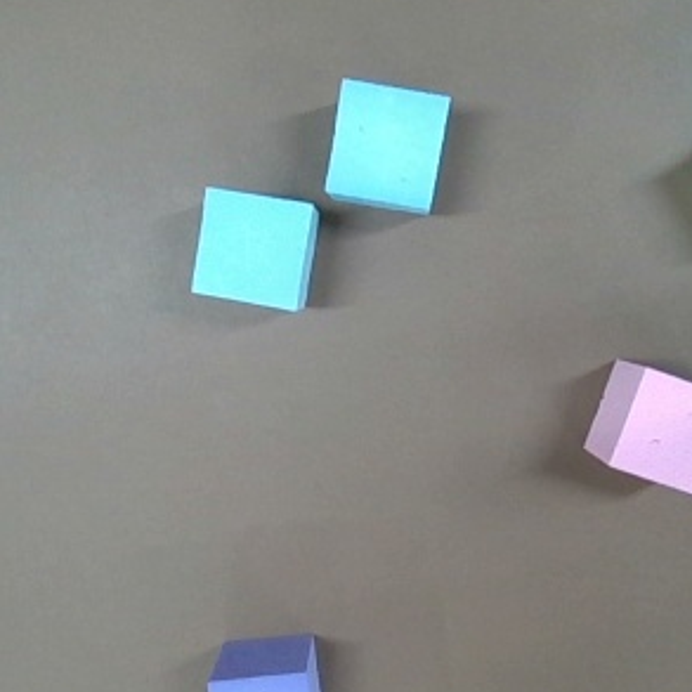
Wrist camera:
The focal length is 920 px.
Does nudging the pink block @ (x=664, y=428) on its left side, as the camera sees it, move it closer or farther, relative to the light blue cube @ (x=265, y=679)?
Farther.
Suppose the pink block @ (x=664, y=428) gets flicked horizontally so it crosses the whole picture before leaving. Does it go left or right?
Left.
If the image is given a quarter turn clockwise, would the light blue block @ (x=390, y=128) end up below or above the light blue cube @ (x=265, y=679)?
Below.
